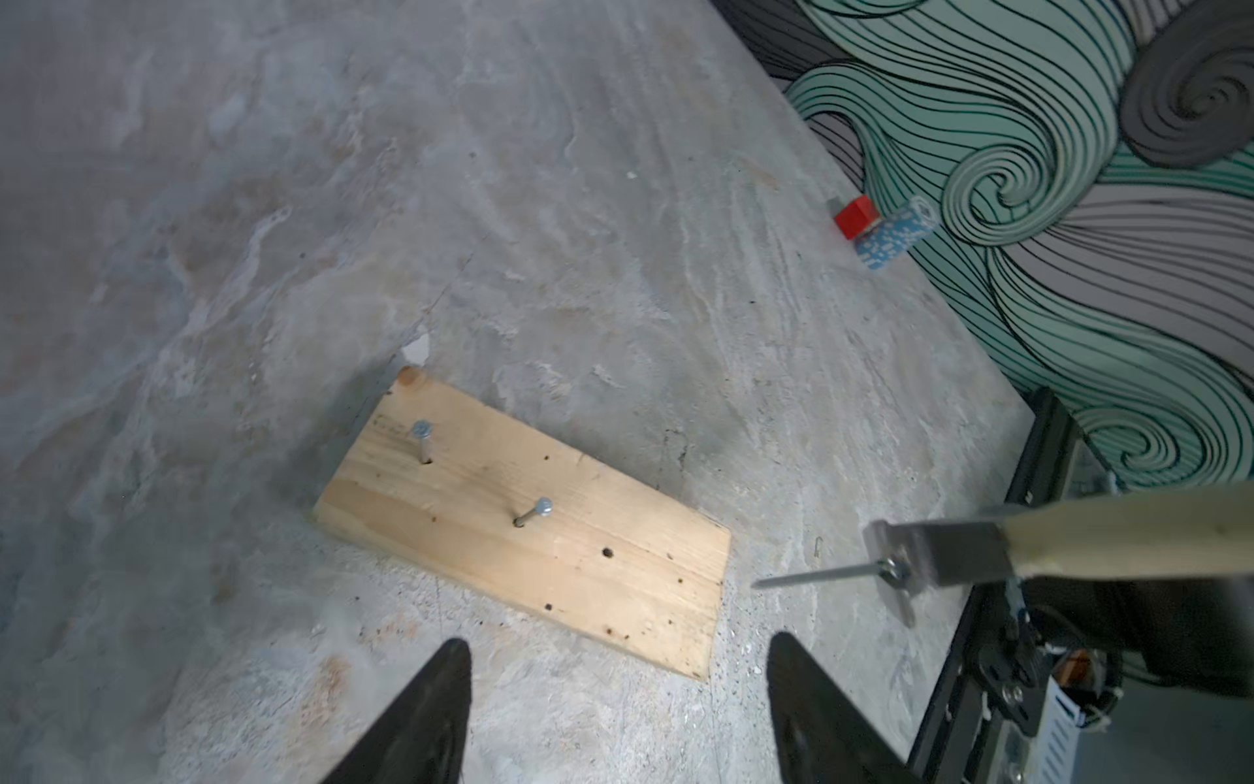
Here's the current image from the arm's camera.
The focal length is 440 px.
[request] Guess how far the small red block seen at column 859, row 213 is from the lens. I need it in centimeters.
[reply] 48.5 centimeters.
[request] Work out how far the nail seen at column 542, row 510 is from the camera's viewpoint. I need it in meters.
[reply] 0.184 meters.
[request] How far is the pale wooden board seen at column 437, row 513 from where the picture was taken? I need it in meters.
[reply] 0.205 meters.
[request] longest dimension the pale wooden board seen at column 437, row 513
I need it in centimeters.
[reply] 20.1 centimeters.
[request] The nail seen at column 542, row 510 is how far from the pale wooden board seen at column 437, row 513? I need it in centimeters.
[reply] 5.7 centimeters.
